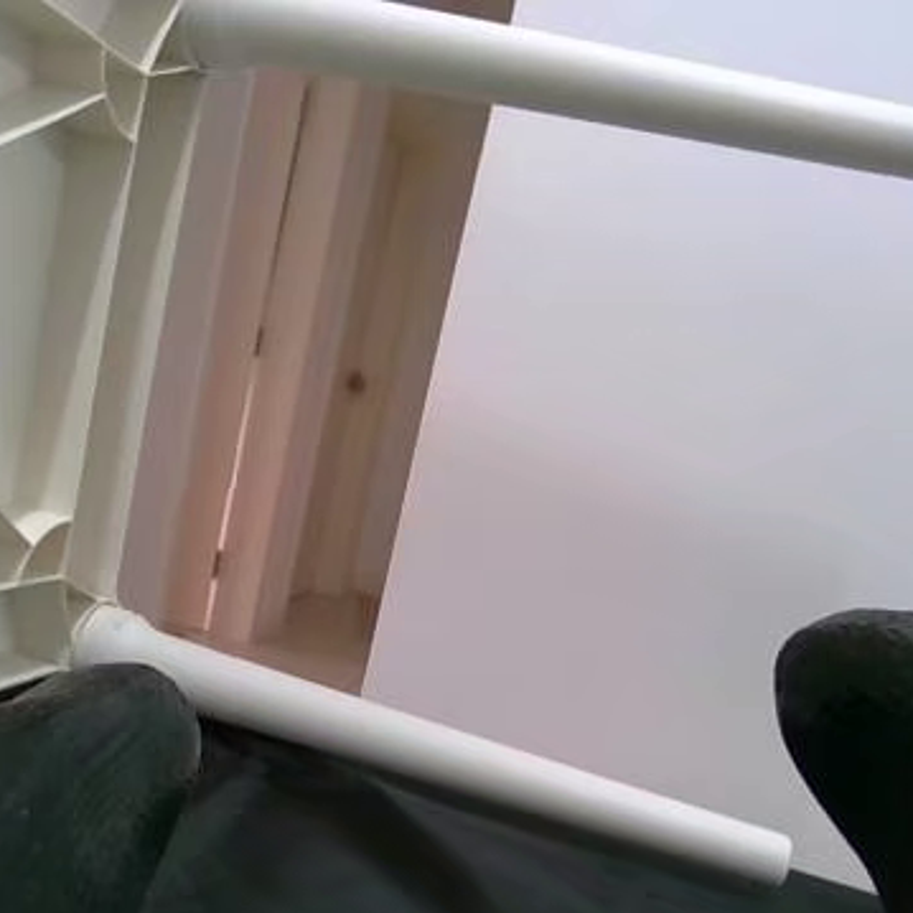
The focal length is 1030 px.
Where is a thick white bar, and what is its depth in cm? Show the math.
Position in the image: (232, 687)
Opposite edges: (76, 631), (784, 873)
Size in the image = sqrt((784 - 76)^2 + (873 - 631)^2) = 748 px
Actual size ≈ 36.6 cm
Depth = focal length * actual size / size in the image = 1030 * 36.6 / 748 = 50.4 cm
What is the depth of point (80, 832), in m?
0.074
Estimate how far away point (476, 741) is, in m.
0.520
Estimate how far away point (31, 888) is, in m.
0.067
